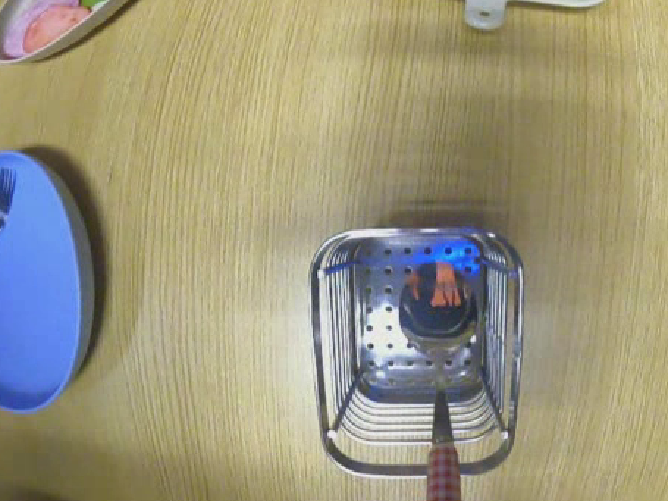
How far is the spoon at x=442, y=487 from me, looking through this camera in mm? Just the number.
132
The spot at pixel x=614, y=340 and the spoon at x=442, y=487: distance in mm? Just the number.
162
camera to the spot at pixel x=507, y=466 distance pls
In mm, please. Just the number.
246
In terms of distance from the camera, does the spot at pixel x=260, y=46 exceed the spot at pixel x=614, y=340?
yes
Compute the depth of the spot at pixel x=607, y=481 in camera coordinates. In mm, please. Just the number.
231
depth of the spot at pixel x=649, y=460
In mm, please. Just the number.
225
Find the depth of the spot at pixel x=247, y=68. In mm, please. Just the number.
277
Could you estimate how far the spot at pixel x=176, y=102 is from the camera in mm? Just the number.
287
